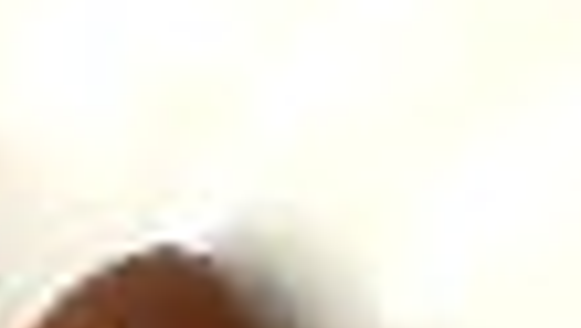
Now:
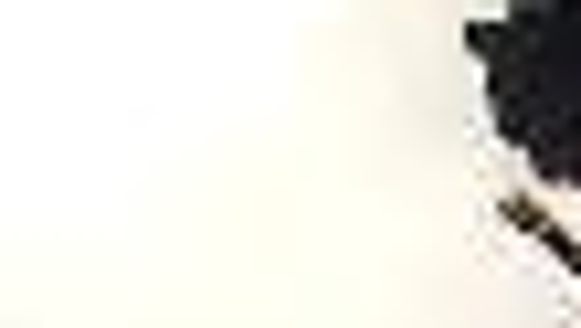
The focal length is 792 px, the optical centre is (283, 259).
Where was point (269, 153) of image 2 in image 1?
out of view
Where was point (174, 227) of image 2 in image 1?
out of view
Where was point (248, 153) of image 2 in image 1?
out of view
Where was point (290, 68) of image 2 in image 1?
out of view
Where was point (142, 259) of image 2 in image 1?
out of view
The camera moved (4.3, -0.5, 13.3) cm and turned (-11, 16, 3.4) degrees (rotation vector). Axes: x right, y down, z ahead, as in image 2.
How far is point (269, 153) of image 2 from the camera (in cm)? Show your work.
Same point in image 1: out of view, so can't triangulate
Estimated depth ≈ 8.3 cm
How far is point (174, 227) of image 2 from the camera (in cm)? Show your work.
Same point in image 1: out of view, so can't triangulate
Estimated depth ≈ 8.9 cm
